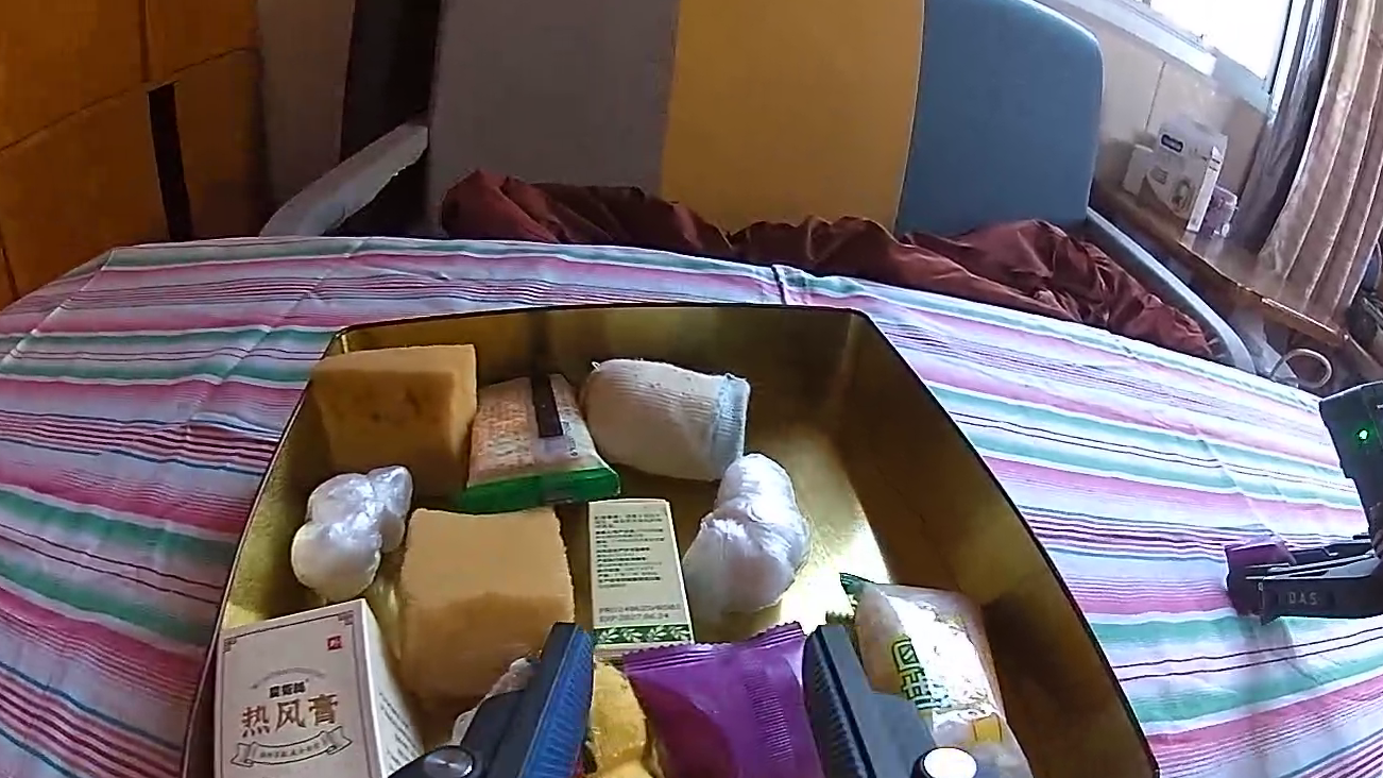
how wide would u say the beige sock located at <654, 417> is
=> 4.7 centimeters
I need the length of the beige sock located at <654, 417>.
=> 6.9 centimeters
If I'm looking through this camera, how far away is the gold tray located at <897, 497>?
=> 29.9 centimeters
